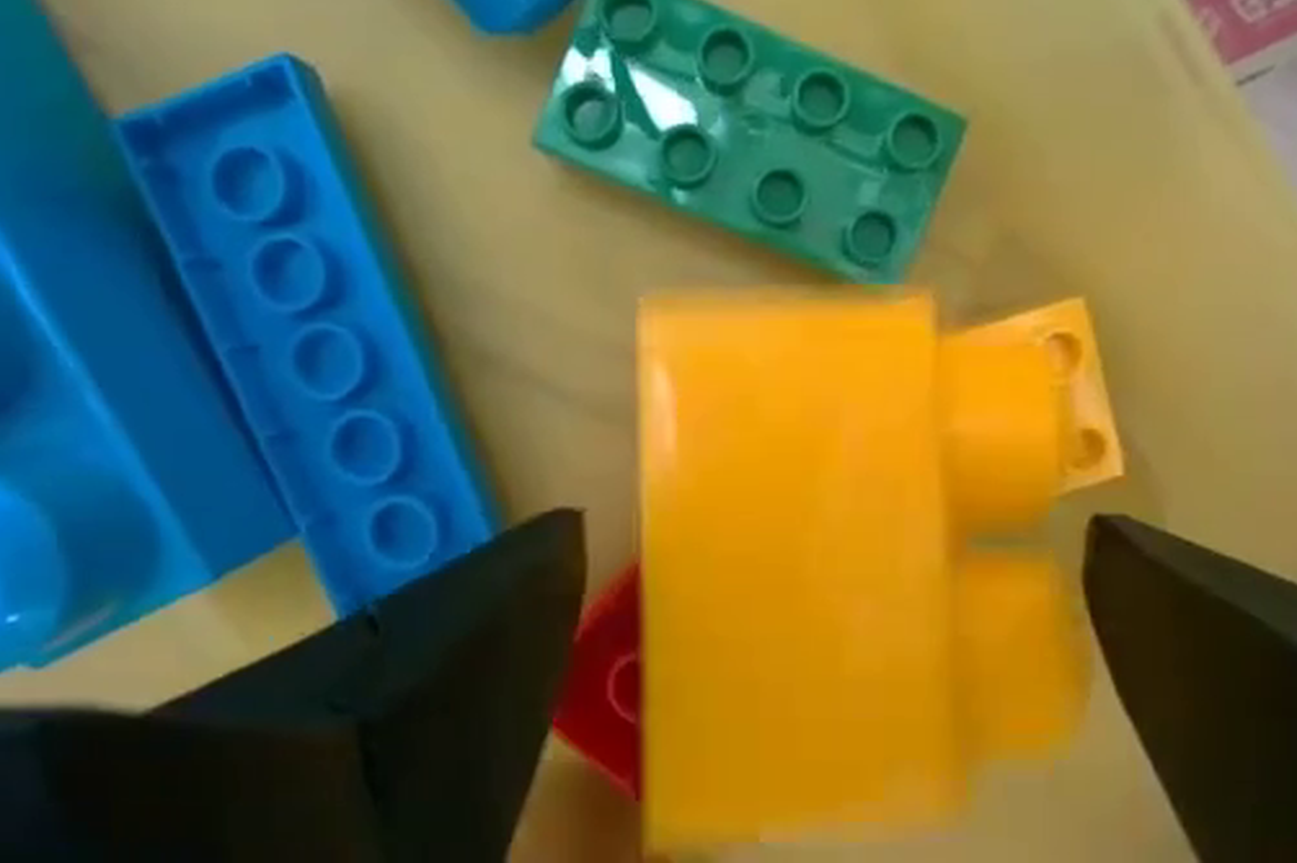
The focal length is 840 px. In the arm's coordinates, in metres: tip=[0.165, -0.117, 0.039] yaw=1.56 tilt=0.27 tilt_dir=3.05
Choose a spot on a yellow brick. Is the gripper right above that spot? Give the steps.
Yellow brick: pixel (822, 577)
Going straight down, the gripper lands at: (842, 545)
Gap right in the picture ≈ -0.004 m
Gap up in the picture ≈ -0.001 m
Picture right, in the arm's axes = (cos(yaw), sin(yaw)) = (cos(1.56), sin(1.56)) = (0.011, 1.000)
Picture up, in the arm's axes = (-sin(yaw), cos(yaw)) = (-1.000, 0.011)
Move = gap right * picture right + gap up * picture up = -0.004 * (0.011, 1.000) + (-0.001) * (-1.000, 0.011) = (0.001, -0.004) m
Goal = tip + move = (0.165, -0.117) + (0.001, -0.004) = (0.166, -0.121) m
Distance to move = sqrt(0.001^2 + (-0.004)^2) = 0.004 m
Lined up (within 0.02 m)? 0.004 < 0.02, so yes
